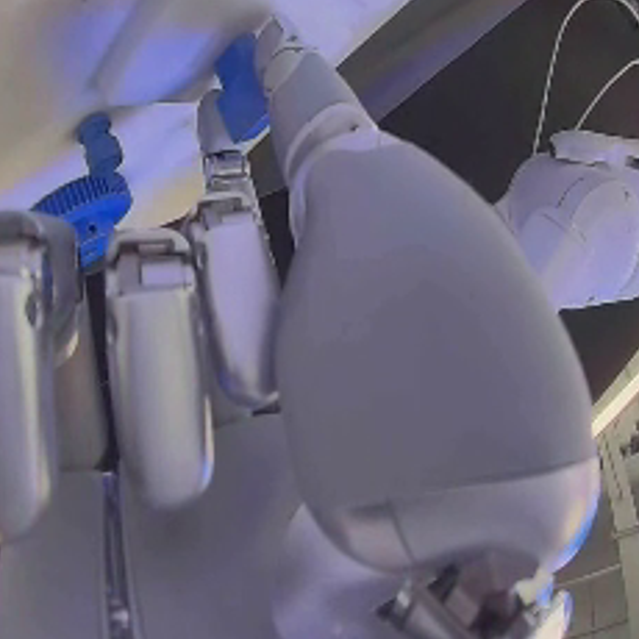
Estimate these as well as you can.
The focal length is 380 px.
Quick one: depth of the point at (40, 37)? The depth is 6.5 centimetres.
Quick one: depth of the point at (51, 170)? The depth is 12.0 centimetres.
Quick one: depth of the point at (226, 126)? The depth is 11.8 centimetres.
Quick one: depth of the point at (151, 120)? The depth is 14.0 centimetres.
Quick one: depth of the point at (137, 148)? The depth is 15.5 centimetres.
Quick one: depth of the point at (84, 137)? The depth is 11.1 centimetres.
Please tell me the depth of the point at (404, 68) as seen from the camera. Estimated at 35.5 centimetres.
